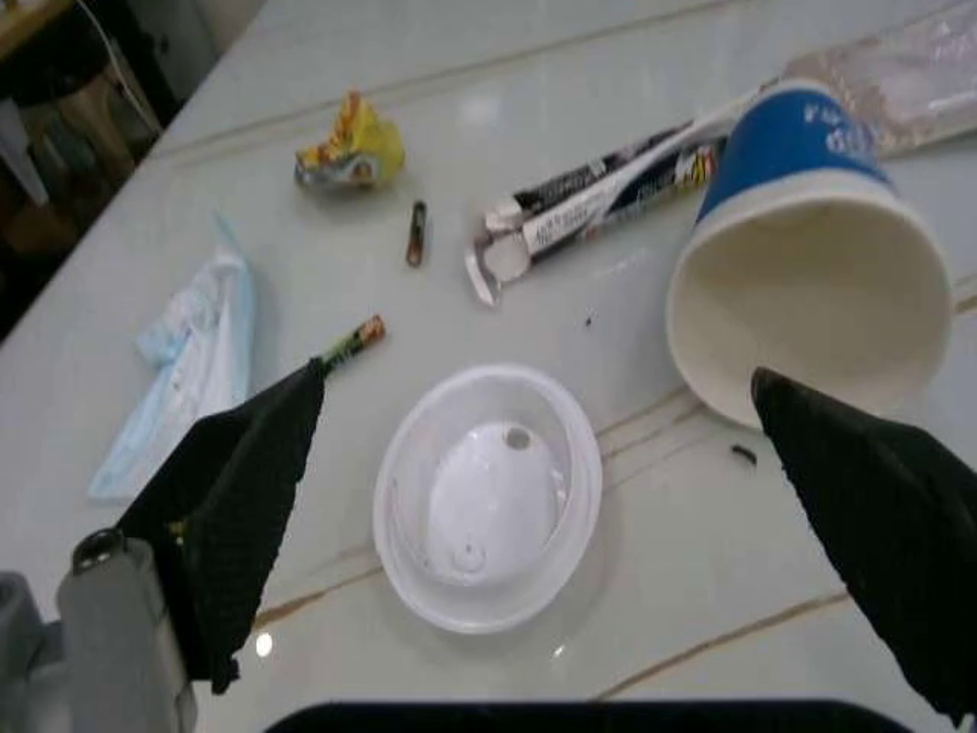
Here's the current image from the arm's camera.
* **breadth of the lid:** 9 cm
